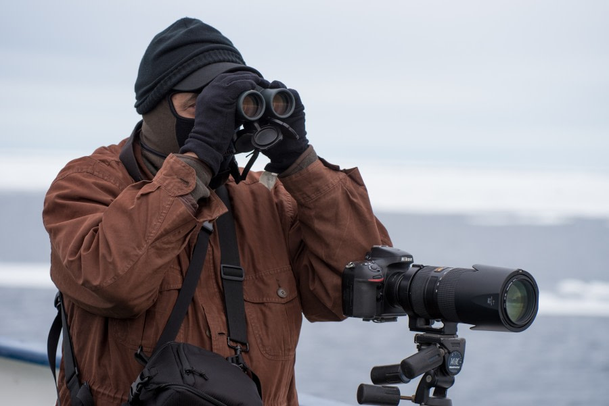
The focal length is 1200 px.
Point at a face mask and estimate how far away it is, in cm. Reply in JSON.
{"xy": [181, 125], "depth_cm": 212.2}
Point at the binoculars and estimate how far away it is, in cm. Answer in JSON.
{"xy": [264, 104], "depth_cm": 203.7}
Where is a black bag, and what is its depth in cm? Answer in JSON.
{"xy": [191, 379], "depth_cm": 189.7}
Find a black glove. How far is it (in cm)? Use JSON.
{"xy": [218, 116], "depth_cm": 199.8}
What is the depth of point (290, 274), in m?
2.179
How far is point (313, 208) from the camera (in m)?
2.126
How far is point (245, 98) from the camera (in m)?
2.029
